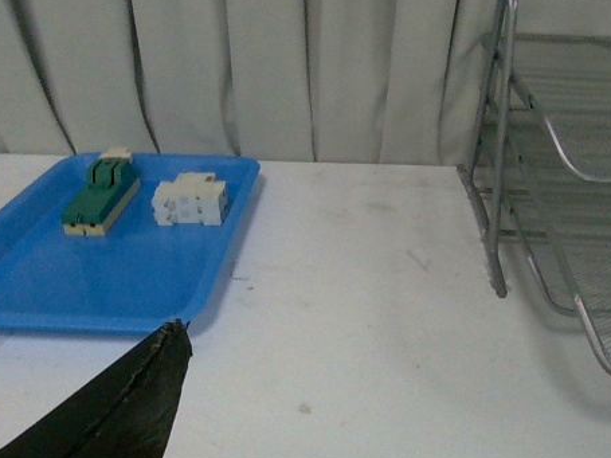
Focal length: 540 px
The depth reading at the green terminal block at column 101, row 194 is 62.8 centimetres.
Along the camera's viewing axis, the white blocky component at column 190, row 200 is 59.9 centimetres out.
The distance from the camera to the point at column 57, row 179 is 67.7 centimetres.
